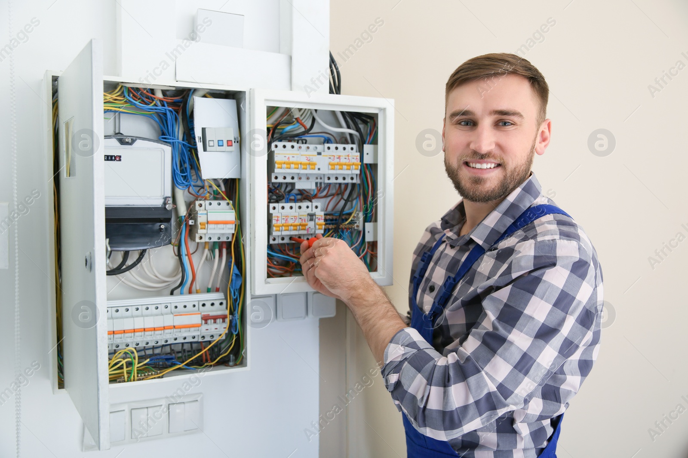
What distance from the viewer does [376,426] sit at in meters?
1.55

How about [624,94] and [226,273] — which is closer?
[226,273]

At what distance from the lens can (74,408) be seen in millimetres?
1203

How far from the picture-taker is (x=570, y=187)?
5.97 feet

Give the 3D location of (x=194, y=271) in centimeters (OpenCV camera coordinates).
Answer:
(-41, 11, 128)

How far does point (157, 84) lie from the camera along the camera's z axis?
1.10m

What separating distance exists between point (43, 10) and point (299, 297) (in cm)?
99

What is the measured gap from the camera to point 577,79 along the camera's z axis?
1.81 m

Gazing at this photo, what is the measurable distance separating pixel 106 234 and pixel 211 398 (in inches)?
21.7

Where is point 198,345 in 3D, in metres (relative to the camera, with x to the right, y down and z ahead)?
(-0.40, 0.32, 1.28)

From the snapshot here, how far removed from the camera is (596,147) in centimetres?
185

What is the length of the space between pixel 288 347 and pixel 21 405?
0.69m

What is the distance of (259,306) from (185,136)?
52 cm

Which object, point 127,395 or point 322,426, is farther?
point 322,426

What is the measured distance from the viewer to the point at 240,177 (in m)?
1.24

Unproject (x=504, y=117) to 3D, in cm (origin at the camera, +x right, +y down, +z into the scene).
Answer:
(35, -25, 104)

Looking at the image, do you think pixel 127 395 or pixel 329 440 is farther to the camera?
pixel 329 440

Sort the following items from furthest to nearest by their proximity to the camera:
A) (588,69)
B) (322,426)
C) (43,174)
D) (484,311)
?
1. (588,69)
2. (322,426)
3. (43,174)
4. (484,311)

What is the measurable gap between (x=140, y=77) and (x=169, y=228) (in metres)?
0.37

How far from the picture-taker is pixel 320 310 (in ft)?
4.72

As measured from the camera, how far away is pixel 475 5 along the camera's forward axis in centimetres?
164

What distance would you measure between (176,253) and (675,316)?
203cm

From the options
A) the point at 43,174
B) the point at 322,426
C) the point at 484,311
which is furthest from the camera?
the point at 322,426
